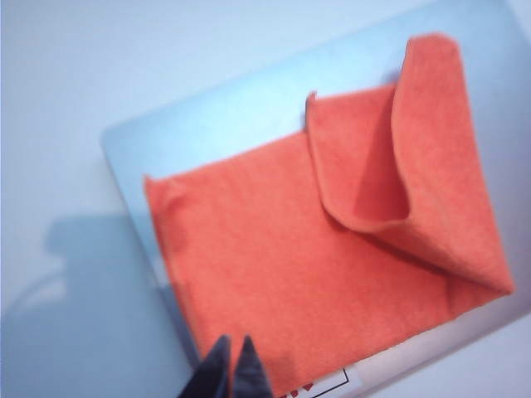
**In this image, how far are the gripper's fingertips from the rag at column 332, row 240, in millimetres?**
162

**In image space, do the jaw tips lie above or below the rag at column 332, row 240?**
Below.

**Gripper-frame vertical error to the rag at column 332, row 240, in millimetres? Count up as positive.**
-65

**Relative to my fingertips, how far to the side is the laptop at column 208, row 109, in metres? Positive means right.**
-0.038

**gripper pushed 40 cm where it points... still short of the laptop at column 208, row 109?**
Nope.

